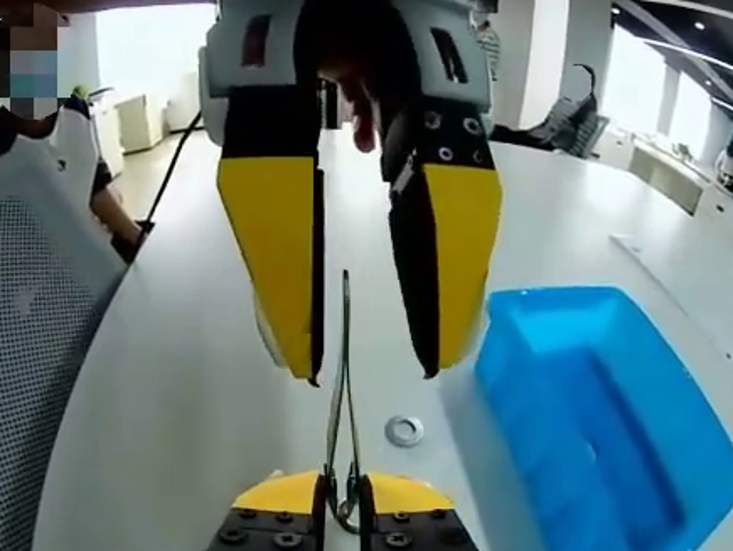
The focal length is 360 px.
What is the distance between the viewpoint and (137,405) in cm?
16.2

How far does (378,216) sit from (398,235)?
27.9cm

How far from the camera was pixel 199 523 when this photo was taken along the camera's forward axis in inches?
4.58

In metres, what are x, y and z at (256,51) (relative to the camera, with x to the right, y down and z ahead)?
(-0.027, -0.059, 0.077)

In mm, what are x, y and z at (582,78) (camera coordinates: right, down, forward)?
(2434, -2289, 3029)

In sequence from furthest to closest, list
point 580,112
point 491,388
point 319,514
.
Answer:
point 580,112 > point 491,388 > point 319,514

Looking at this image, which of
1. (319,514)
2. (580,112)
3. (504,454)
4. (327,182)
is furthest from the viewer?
(580,112)

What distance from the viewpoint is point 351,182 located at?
0.45 meters

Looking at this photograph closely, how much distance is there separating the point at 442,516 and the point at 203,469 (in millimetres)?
123

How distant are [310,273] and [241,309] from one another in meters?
0.18

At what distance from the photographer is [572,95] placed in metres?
3.20

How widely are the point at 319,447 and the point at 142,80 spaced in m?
4.82

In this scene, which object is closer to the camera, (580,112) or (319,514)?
(319,514)

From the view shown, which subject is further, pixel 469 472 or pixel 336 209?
pixel 336 209

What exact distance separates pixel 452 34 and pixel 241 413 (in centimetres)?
19.1

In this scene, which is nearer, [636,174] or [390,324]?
[390,324]

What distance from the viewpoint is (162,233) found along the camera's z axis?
1.056 ft

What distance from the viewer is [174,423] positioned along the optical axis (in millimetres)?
157

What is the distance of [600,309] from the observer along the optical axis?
0.678 feet

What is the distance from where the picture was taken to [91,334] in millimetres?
217

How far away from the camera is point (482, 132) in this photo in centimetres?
8.6

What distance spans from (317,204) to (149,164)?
3701 mm

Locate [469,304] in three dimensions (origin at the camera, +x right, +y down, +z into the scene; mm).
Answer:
(23, 6, 79)
